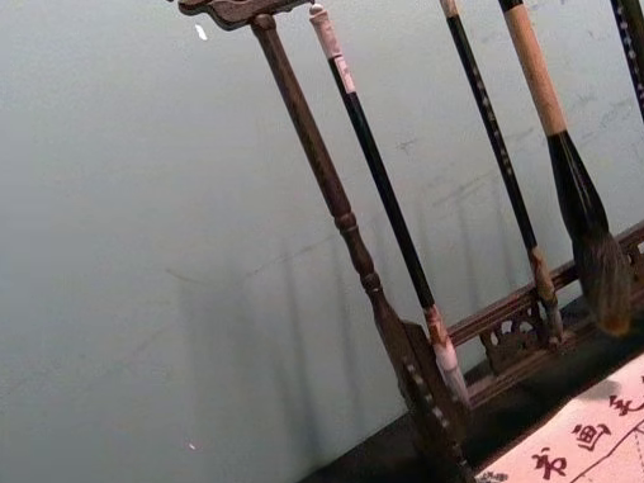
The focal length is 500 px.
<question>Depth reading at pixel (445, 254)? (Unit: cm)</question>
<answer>35.6 centimetres</answer>
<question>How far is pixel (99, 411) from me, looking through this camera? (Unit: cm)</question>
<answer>30.0 centimetres</answer>
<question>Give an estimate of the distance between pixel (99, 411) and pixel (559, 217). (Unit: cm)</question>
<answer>35.1 centimetres</answer>
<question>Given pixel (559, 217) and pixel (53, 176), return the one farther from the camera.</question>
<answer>pixel (559, 217)</answer>
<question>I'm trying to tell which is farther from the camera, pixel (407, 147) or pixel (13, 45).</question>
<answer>pixel (407, 147)</answer>
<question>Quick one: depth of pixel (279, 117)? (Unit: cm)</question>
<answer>31.8 centimetres</answer>
